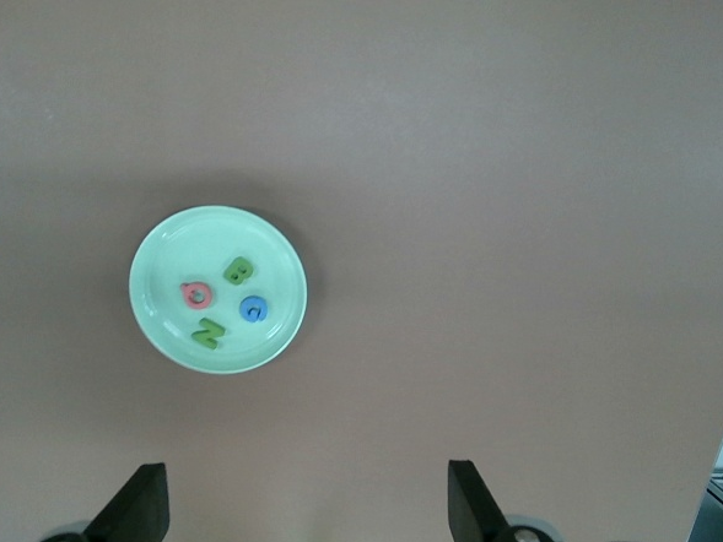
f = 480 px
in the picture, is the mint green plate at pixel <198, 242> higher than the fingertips Yes.
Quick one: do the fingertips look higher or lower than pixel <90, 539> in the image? In the image, the fingertips appear higher than pixel <90, 539>.
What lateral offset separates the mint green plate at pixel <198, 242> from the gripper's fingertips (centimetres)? Should be 14.6 cm left.
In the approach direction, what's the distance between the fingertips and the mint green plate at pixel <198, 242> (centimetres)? Around 39.0 cm to go.
